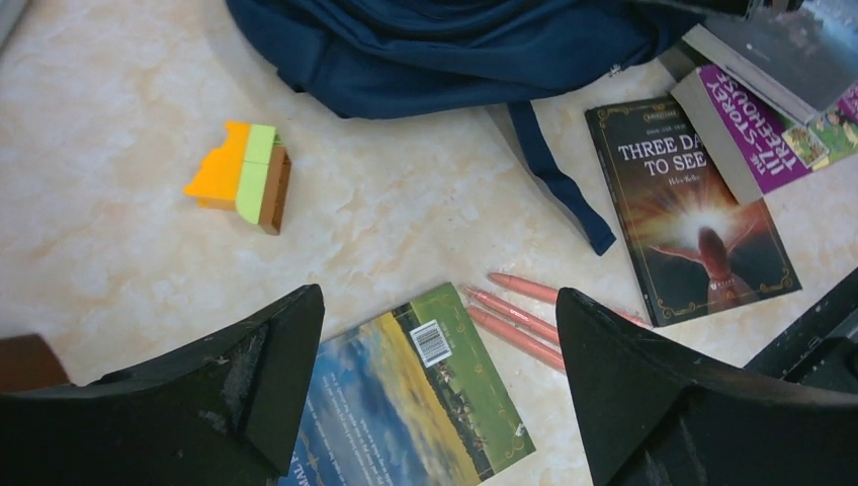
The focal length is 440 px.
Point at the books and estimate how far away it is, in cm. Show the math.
Position in the image: (698, 213)
Edge pixels: (659, 97), (727, 309)
Apparent span = sqrt((727 - 659)^2 + (309 - 97)^2) = 223 px
Actual span ≈ 20.8 cm
Depth = focal length * actual span / apparent span = 440 * 20.8 / 223 = 41.0 cm
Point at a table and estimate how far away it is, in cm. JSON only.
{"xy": [404, 213], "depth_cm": 37.2}
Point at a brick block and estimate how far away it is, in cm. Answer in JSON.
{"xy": [242, 177], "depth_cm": 32.8}
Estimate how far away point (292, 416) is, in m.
0.12
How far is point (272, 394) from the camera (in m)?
0.11
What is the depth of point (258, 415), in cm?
10.0
